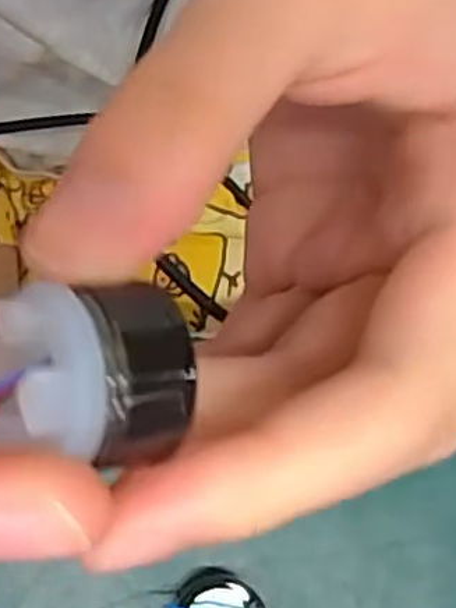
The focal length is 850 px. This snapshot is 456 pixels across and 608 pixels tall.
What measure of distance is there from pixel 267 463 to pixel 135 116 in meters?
0.04

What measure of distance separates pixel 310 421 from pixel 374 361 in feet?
0.04

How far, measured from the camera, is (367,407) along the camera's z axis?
100 millimetres

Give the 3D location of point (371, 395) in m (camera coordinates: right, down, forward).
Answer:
(0.016, 0.010, 0.100)

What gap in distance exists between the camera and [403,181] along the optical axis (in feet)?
0.40

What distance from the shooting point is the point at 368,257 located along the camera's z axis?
0.13 m

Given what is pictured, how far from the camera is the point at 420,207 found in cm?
11.6

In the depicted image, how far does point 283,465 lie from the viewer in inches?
3.81

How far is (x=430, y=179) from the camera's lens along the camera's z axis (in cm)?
11.6

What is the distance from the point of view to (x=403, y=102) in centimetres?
12.1

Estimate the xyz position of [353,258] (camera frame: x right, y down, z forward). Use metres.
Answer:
(0.019, -0.007, 0.135)

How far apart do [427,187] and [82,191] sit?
4.7 centimetres

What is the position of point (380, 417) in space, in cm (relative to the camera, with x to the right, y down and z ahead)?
(1.7, 1.3, 10.0)

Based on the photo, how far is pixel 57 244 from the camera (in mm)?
95

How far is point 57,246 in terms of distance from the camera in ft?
0.31
